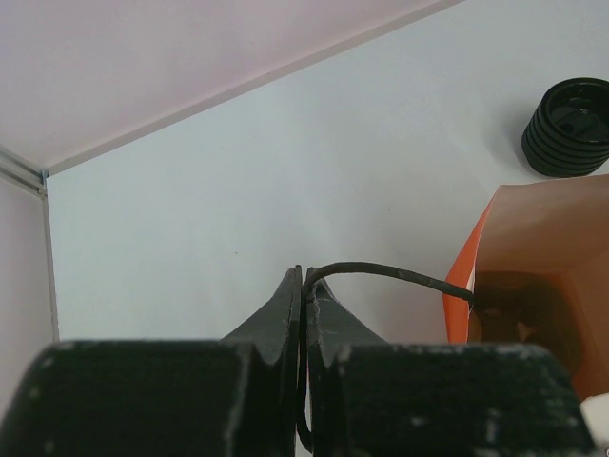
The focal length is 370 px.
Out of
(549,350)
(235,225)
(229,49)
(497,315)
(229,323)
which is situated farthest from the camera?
(229,49)

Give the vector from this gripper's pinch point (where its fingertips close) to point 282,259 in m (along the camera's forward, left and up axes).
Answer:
(0.307, 0.030, -0.017)

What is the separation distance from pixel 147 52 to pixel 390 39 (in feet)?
1.132

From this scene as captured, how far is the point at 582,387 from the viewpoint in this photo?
333 millimetres

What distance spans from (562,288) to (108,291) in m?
0.523

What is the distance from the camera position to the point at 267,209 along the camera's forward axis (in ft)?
1.588

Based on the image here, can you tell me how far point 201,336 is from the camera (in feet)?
1.446

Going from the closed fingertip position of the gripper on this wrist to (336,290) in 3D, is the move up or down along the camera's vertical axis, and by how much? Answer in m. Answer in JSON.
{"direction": "down", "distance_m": 0.051}

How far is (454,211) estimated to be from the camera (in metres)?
0.441

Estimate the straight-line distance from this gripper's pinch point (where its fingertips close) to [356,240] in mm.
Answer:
306

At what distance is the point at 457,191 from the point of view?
449mm

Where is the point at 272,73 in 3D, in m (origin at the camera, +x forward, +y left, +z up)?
(0.569, 0.054, 0.242)

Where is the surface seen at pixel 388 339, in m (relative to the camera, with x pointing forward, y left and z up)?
(0.403, -0.088, -0.117)

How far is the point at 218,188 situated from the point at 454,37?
0.402 meters

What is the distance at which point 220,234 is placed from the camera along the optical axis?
1.586ft

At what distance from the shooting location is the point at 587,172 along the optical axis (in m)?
0.411

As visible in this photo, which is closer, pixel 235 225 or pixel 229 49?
pixel 235 225

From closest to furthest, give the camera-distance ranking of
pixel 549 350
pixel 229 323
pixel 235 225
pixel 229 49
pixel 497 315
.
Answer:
pixel 549 350 → pixel 497 315 → pixel 229 323 → pixel 235 225 → pixel 229 49

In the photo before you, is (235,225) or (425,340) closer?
(425,340)

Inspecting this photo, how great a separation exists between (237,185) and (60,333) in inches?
11.74

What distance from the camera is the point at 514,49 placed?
0.508 metres

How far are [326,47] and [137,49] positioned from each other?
271 millimetres

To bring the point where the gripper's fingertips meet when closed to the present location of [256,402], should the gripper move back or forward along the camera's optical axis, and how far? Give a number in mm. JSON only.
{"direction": "back", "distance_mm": 107}

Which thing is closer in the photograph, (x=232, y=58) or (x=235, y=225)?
(x=235, y=225)

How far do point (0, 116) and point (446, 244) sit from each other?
59.7 cm

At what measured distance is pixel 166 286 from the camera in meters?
0.471

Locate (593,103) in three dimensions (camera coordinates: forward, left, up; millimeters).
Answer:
(399, -309, 139)
